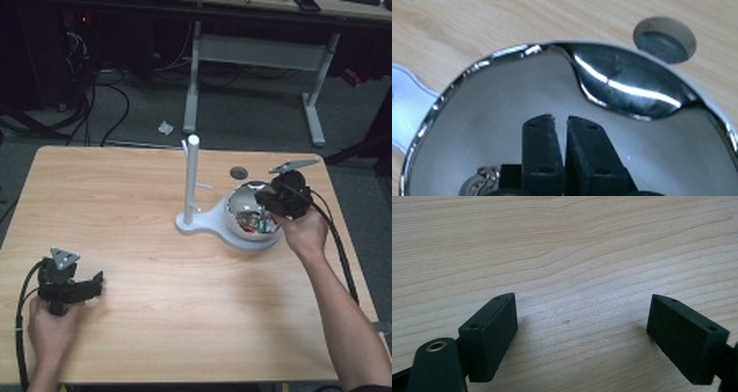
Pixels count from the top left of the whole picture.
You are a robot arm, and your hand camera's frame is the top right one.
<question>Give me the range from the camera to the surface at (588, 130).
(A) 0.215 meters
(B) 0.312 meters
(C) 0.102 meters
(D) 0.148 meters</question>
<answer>C</answer>
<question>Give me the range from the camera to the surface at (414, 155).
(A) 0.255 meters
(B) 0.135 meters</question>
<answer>B</answer>
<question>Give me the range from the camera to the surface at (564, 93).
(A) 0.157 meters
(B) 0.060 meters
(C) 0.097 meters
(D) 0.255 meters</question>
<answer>A</answer>
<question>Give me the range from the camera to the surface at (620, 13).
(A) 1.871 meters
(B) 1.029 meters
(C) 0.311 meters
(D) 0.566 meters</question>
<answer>C</answer>
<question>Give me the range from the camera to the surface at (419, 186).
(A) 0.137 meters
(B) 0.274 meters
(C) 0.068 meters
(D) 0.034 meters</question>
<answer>A</answer>
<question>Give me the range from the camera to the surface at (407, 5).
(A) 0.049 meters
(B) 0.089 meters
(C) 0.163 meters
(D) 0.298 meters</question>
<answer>D</answer>
